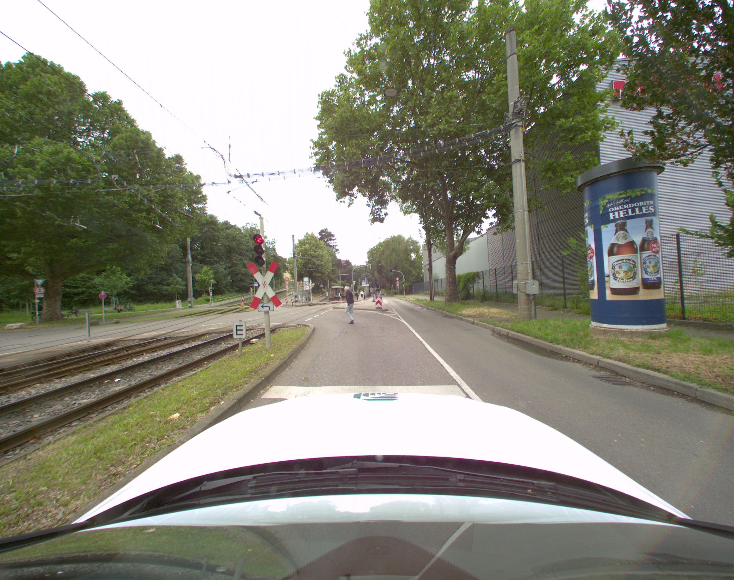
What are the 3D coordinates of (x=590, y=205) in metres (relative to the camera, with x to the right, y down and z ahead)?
(5.58, -2.10, 7.02)

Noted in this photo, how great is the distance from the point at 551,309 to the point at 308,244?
171ft

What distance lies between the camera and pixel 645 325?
632 cm

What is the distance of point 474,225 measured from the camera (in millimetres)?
16445

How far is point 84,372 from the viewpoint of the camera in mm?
7018

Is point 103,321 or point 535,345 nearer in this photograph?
point 535,345

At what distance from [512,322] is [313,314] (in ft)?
44.3

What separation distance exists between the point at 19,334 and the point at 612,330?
3263 cm

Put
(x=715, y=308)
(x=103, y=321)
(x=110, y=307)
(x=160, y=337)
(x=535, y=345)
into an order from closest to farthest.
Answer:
(x=535, y=345) < (x=715, y=308) < (x=160, y=337) < (x=103, y=321) < (x=110, y=307)

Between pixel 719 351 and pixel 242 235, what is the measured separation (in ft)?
263

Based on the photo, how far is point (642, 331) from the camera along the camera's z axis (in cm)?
629

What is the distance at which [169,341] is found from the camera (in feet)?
34.1

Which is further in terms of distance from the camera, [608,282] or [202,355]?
[202,355]

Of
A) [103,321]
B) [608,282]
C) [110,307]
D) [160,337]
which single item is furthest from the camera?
[110,307]

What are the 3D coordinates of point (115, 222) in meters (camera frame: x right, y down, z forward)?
(-22.73, -5.77, 24.32)

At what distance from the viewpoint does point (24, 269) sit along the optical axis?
23615 mm

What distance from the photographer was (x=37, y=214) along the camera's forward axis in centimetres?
1890

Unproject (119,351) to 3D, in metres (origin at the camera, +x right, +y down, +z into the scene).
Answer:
(-8.93, 2.19, 9.70)

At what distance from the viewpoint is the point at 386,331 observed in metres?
10.3

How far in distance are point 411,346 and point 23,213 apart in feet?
88.4

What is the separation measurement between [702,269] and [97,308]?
60092 millimetres

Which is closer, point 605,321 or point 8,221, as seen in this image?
point 605,321

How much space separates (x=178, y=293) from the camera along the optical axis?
176 ft
